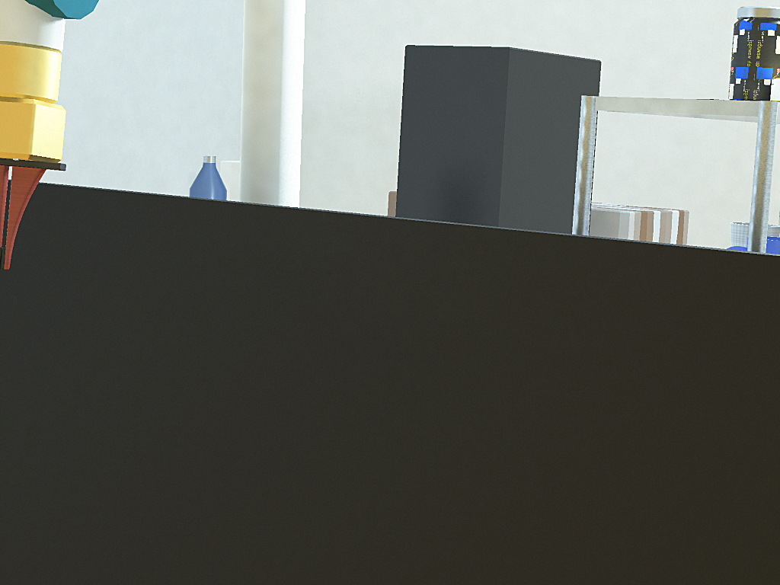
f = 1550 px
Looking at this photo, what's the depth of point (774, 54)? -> Estimated at 6.1ft.
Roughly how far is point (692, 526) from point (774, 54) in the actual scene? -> Somewhere around 2.6ft.
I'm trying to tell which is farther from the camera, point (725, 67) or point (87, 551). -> My answer is point (725, 67).
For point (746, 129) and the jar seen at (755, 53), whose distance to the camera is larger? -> The more distant is point (746, 129).
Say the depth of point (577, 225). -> 6.3ft or so.
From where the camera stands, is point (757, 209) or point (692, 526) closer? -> Point (692, 526) is closer.
